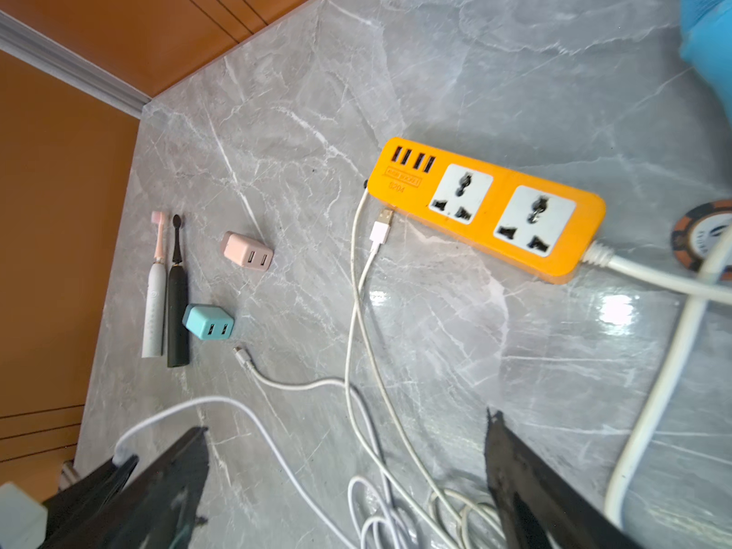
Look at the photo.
What depth would a depth sensor at the camera report for the chip near (x=687, y=243)? (Unit: inches) Use a full sentence. Answer: From the look of it, the chip near (x=687, y=243) is 7.1 inches from the camera.
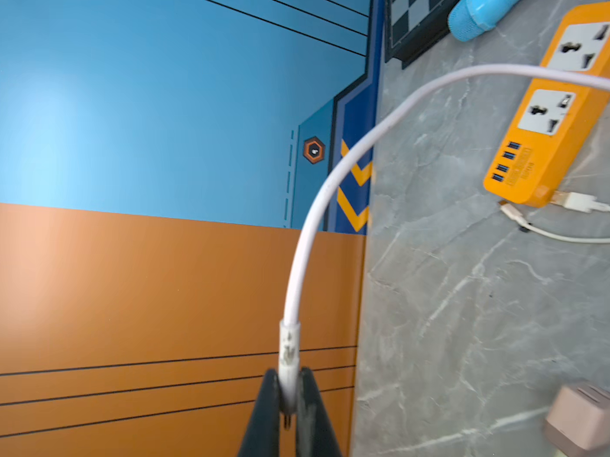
What depth would a depth sensor at the camera report for the surface at (x=12, y=307)? (Unit: inches) Use a full sentence. Answer: From the look of it, the surface at (x=12, y=307) is 13.8 inches from the camera.
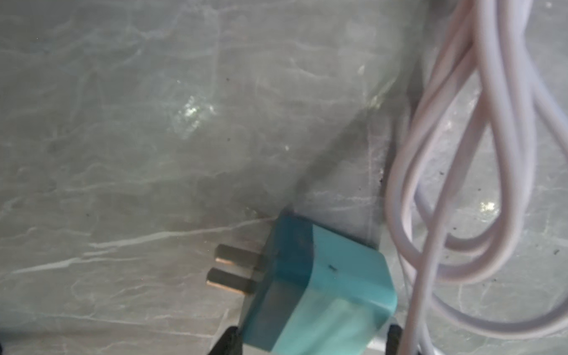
What depth would a depth sensor at the camera report for the surface at (x=220, y=189)? (Unit: inches) Use a full sentence. Answer: From the look of it, the surface at (x=220, y=189) is 4.1 inches from the camera.
